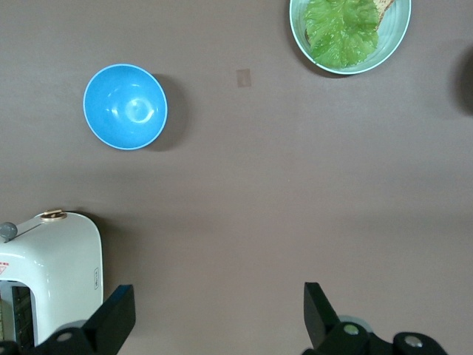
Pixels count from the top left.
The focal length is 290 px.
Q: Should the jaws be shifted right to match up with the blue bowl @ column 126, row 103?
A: No.
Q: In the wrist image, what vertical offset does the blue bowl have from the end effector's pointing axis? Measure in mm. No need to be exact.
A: You need 166 mm up.
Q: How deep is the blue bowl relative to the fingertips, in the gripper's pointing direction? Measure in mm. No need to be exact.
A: Still 347 mm.
